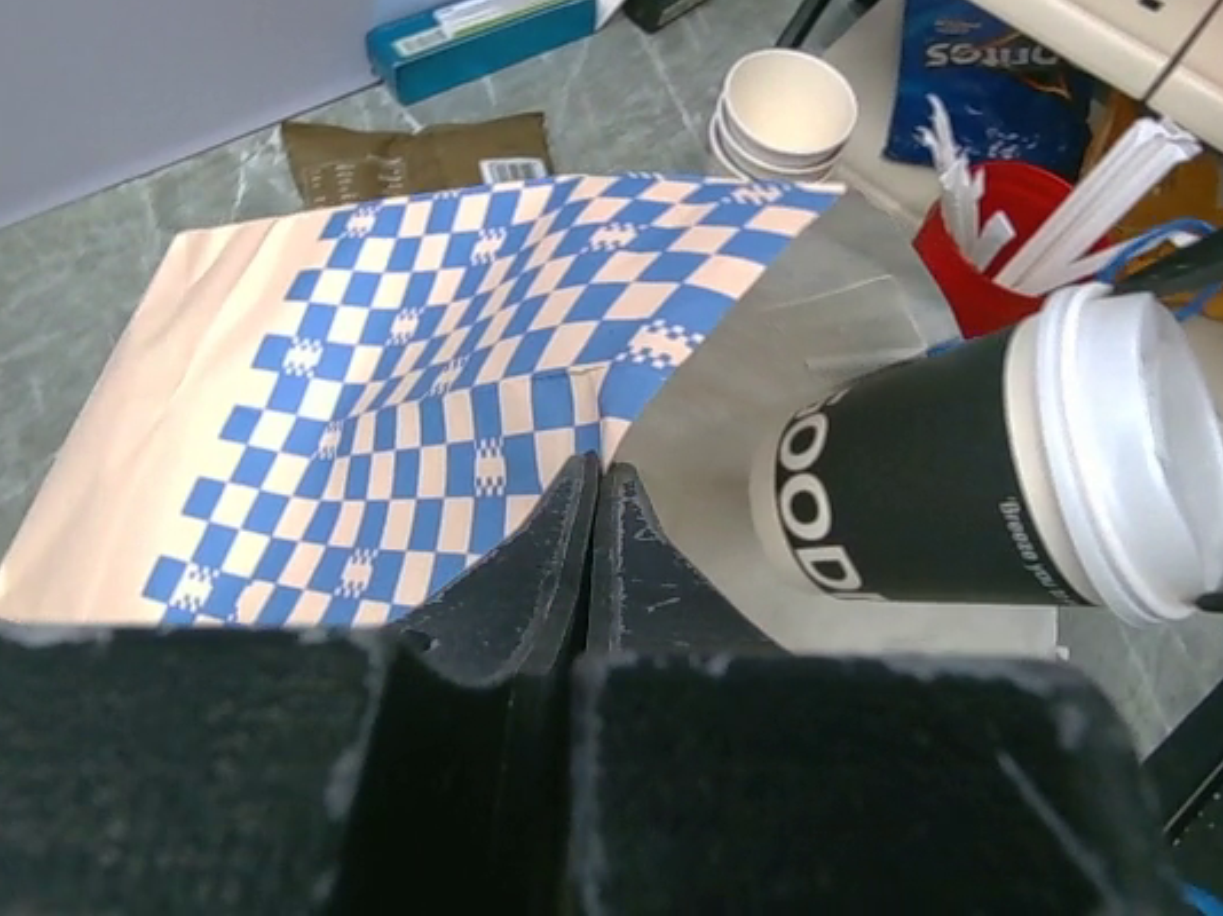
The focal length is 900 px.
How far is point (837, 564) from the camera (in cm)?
26.4
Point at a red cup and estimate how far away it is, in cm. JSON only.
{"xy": [1027, 193], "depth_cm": 55.5}
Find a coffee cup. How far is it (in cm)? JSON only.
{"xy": [1034, 463], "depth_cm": 20.8}
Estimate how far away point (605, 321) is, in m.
0.177
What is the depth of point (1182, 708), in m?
0.552
